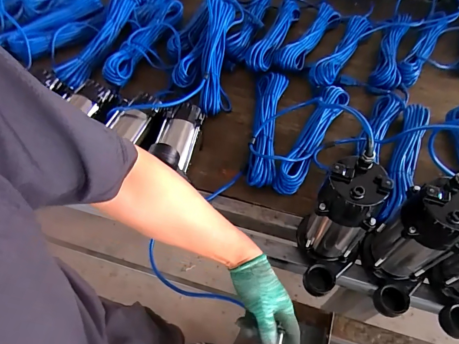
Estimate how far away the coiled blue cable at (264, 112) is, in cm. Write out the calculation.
Edge pixels: (275, 72), (256, 187)
True span ≈ 28.8 cm
Apparent span = √((275 - 256)² + (187 - 72)²) = 117 px
Focal length ≈ 310 px
Distance from the camera = focal length · true span / apparent span = 310 · 28.8 / 117 = 76.3 cm
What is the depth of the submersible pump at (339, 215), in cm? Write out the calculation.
Edge pixels: (374, 160), (303, 287)
True span ≈ 24.2 cm
Apparent span = √((374 - 303)² + (287 - 160)²) = 145 px
Distance from the camera = focal length · true span / apparent span = 310 · 24.2 / 145 = 51.7 cm
